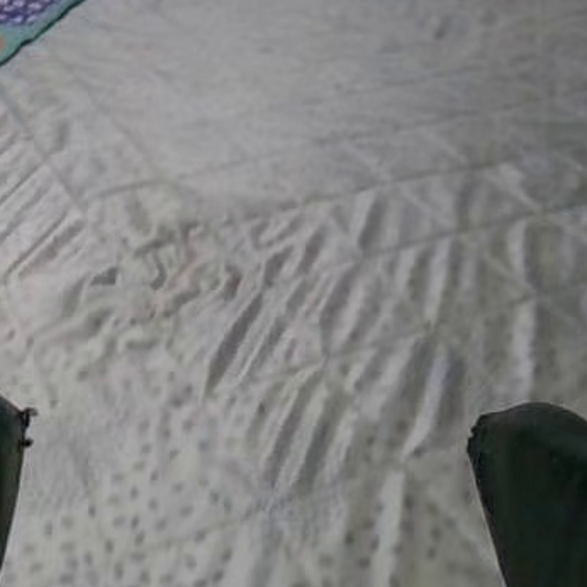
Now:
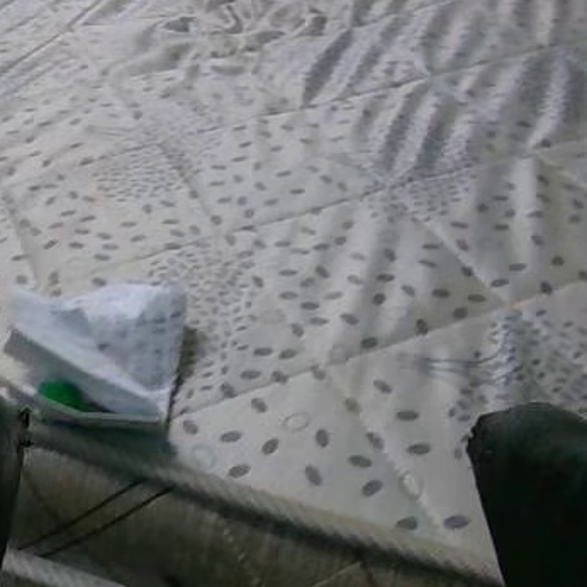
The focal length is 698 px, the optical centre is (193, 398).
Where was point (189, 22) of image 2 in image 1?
[116, 274]
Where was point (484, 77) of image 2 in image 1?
[372, 364]
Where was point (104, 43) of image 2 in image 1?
[34, 301]
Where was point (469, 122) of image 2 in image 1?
[352, 424]
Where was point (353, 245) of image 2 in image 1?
[228, 582]
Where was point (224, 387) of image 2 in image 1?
out of view
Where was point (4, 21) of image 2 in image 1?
out of view
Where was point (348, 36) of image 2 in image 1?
[257, 303]
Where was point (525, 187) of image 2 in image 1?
[392, 510]
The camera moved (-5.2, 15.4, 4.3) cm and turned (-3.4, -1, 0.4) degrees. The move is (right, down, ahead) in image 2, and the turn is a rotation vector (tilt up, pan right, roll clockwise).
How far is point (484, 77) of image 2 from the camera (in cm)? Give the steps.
Same point in image 1: (372, 364)
Lens distortion: small
With the camera's turn undone = (372, 364) rotated by (3.4, 1, -0.4) degrees = (386, 321)
Disparity in y = 321 − 77 = 244 px
Pixels from centre = 321 − 398 = -77 px
Depth = (focal length × move down − pixels from centre × move ahead) / disparity = (698 × 15.4 − (-77) × 4.3) / 244 = (10749.2 − (-331.1)) / 244 = 11080.3 / 244 = 45.4 cm
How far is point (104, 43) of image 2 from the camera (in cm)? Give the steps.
Same point in image 1: (34, 301)
Lens distortion: small
With the camera's turn undone = (34, 301) rotated by (3.4, 1, -0.4) degrees = (44, 260)
Disparity in y = 260 − 43 = 217 px
Pixels from centre = 260 − 398 = -138 px
Depth = (focal length × move down − pixels from centre × move ahead) / disparity = (698 × 15.4 − (-138) × 4.3) / 217 = (10749.2 − (-593.4)) / 217 = 11342.6 / 217 = 52.3 cm
